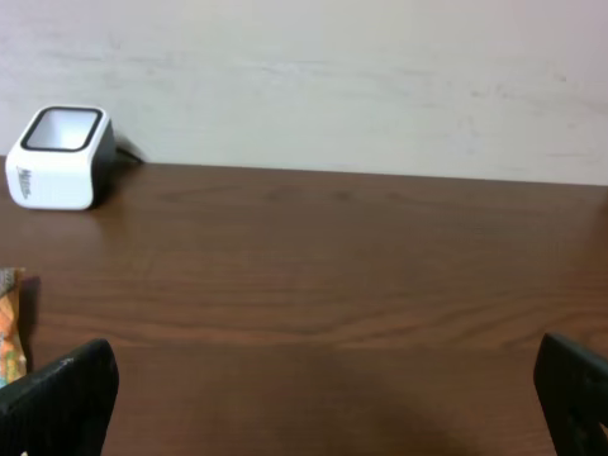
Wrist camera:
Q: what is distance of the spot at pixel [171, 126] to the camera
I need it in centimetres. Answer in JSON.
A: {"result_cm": 57.0}
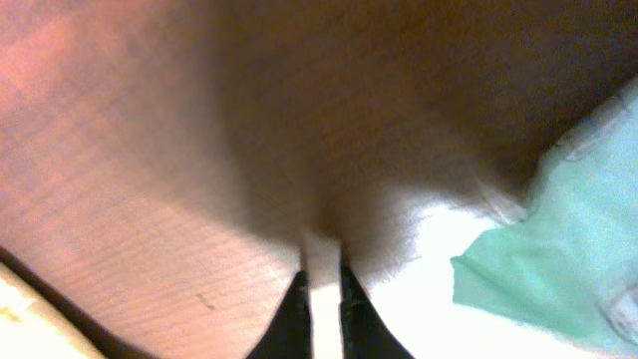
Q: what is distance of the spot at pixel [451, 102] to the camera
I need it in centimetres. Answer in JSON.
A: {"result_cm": 6.9}
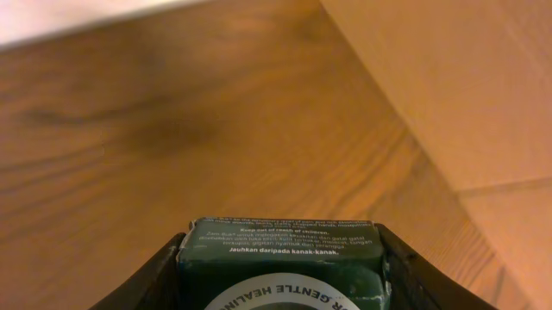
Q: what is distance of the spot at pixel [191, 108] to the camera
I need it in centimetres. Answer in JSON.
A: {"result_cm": 29.4}
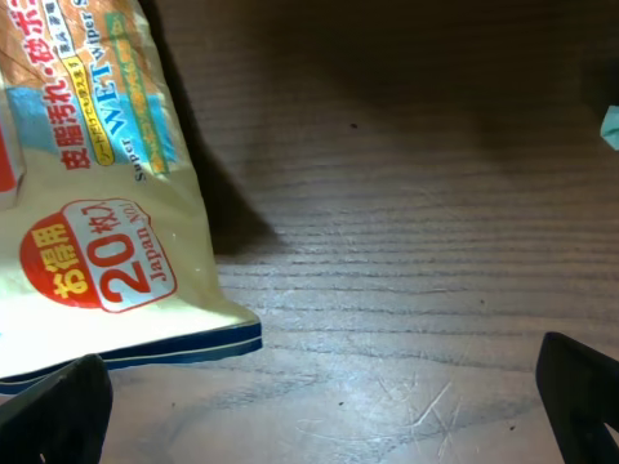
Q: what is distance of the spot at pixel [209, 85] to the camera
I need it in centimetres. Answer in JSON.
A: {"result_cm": 14.2}
